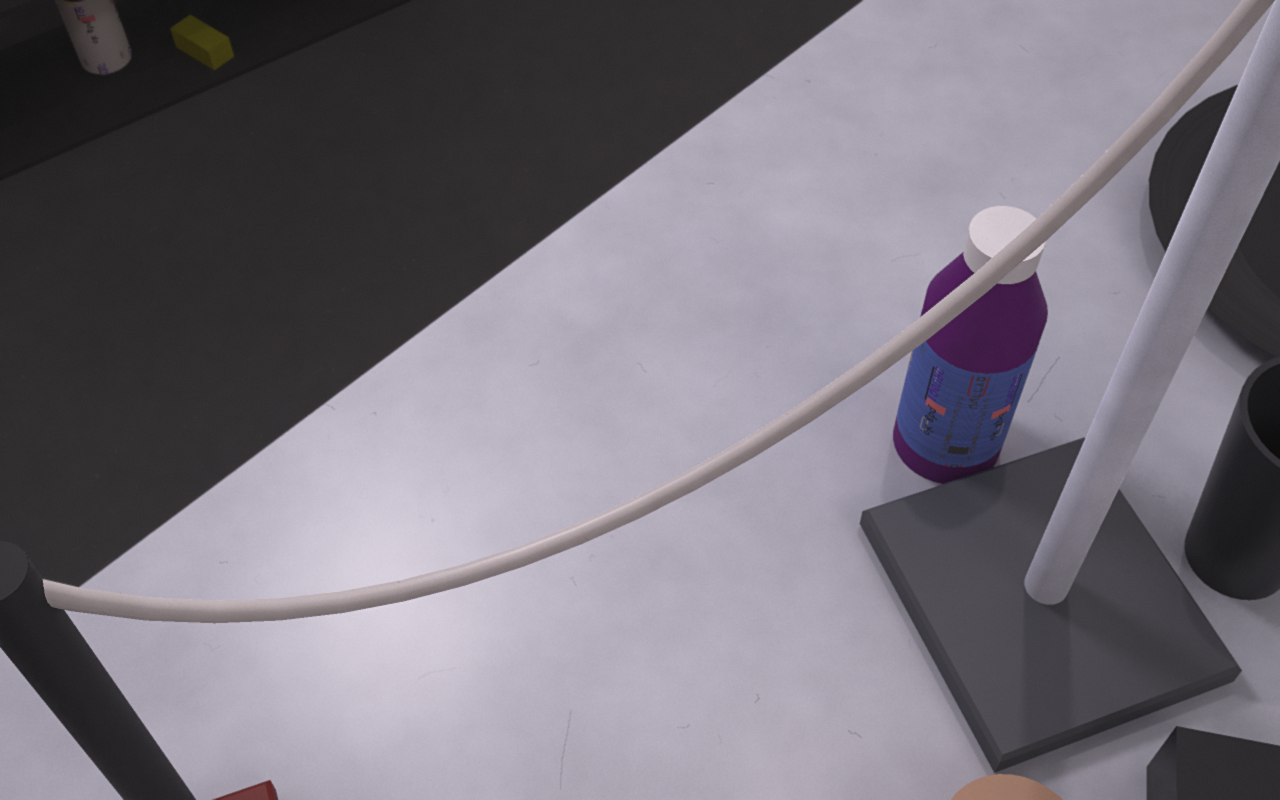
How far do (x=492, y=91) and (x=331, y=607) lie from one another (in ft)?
5.616

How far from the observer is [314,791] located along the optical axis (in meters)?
0.582

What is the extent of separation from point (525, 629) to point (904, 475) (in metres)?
0.191

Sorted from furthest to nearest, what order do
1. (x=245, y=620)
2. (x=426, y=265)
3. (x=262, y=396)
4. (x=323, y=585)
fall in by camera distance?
(x=426, y=265)
(x=262, y=396)
(x=323, y=585)
(x=245, y=620)

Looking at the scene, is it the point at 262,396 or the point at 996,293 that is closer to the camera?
the point at 996,293

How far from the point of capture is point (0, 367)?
69.44 inches

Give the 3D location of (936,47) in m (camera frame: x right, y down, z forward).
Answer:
(0.175, -0.208, 0.848)

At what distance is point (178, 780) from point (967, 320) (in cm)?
34.4

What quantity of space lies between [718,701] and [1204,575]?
0.732 feet

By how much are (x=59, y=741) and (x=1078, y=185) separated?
459 millimetres

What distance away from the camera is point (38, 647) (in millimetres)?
373

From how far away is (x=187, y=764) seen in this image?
58.9cm

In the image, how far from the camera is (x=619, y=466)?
675mm

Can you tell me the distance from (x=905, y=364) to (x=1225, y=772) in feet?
0.810

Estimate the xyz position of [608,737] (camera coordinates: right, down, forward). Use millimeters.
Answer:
(-13, 140, 595)

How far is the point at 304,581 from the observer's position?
0.639m

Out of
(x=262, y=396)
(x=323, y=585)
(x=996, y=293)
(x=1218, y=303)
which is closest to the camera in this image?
(x=996, y=293)

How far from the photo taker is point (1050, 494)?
647mm

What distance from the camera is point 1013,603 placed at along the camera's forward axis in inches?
24.19

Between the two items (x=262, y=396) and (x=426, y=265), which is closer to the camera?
(x=262, y=396)

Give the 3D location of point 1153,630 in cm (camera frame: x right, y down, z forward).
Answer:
(21.7, 9.7, 60.7)

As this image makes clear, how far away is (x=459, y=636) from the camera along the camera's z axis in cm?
62.3
